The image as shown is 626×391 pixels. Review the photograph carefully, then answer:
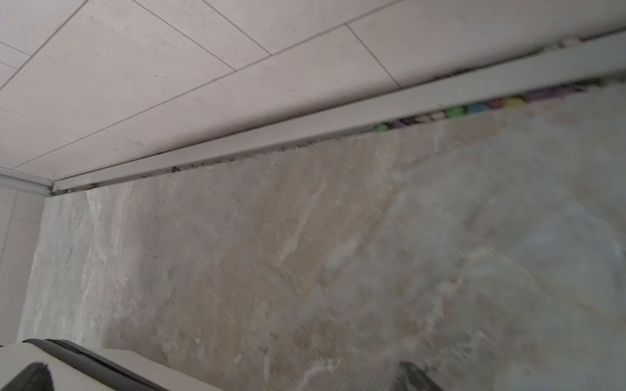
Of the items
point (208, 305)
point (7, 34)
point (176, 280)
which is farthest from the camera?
point (176, 280)

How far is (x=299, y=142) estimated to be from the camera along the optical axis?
35.1cm

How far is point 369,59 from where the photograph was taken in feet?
0.952

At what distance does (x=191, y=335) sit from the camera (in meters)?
0.368

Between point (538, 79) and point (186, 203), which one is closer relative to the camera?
point (538, 79)

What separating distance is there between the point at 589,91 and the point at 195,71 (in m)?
0.253

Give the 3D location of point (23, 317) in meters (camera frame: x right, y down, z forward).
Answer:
(-0.548, 0.223, 0.610)

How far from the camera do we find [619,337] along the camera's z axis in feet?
0.732

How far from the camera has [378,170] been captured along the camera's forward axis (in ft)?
0.979

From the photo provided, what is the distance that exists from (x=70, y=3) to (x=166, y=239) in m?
0.268

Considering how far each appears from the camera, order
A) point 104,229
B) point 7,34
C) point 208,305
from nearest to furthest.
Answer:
point 7,34 < point 208,305 < point 104,229

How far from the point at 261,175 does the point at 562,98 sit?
21.5cm

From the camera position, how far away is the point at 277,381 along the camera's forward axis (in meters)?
0.309

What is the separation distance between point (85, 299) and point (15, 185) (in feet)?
1.143

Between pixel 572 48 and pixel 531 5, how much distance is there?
41 millimetres

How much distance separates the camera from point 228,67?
29.8cm

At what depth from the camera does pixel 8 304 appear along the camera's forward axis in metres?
0.634

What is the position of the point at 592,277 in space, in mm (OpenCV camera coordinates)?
(130, 36, 231)

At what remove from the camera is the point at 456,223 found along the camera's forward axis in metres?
0.266

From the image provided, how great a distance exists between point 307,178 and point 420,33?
0.428ft

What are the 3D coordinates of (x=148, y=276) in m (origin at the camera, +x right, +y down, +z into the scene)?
(-0.200, 0.093, 0.424)

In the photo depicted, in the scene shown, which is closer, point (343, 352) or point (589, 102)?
point (589, 102)
